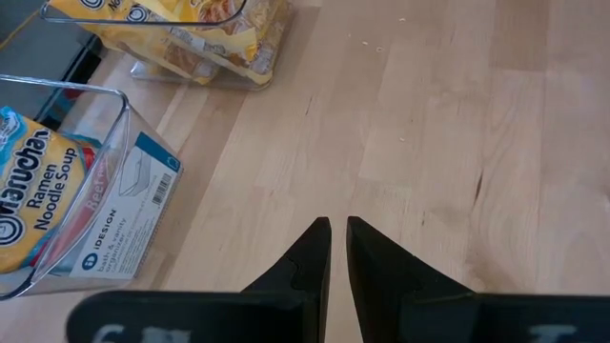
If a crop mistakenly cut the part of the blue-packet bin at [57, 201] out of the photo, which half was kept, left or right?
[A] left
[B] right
B
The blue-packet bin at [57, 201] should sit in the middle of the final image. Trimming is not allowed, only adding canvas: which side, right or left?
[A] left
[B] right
A
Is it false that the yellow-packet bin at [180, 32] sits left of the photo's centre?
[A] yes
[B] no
B
